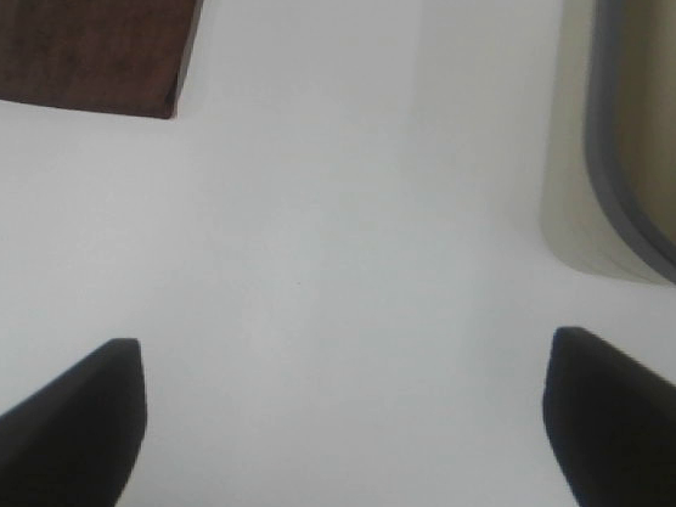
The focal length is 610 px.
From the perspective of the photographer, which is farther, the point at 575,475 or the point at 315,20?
the point at 315,20

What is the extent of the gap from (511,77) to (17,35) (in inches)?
14.35

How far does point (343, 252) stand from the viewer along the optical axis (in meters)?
0.40

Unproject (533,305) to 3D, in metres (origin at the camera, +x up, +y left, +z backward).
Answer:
(-0.032, -0.121, -0.380)

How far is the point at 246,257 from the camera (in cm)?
41.5

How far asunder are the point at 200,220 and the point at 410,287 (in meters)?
0.15

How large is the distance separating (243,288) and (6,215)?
18.9 cm

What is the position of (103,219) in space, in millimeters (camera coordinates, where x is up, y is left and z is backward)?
(25, 167, -436)

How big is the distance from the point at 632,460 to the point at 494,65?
34.8cm

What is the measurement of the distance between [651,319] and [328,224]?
20.5 centimetres

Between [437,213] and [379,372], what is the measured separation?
0.357 ft

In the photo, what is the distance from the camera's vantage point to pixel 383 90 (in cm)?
40.9

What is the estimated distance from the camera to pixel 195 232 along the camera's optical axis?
1.387 ft

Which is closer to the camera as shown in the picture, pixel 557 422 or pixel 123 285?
pixel 557 422

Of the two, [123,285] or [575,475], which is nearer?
[575,475]

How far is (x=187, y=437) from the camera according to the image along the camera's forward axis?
16.18 inches

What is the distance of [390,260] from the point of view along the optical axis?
15.66 inches

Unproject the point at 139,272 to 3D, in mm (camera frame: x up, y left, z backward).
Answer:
(-13, 139, -427)

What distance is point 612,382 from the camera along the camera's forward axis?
0.10 meters

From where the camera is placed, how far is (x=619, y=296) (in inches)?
14.64

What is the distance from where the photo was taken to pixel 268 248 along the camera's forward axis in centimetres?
41.3
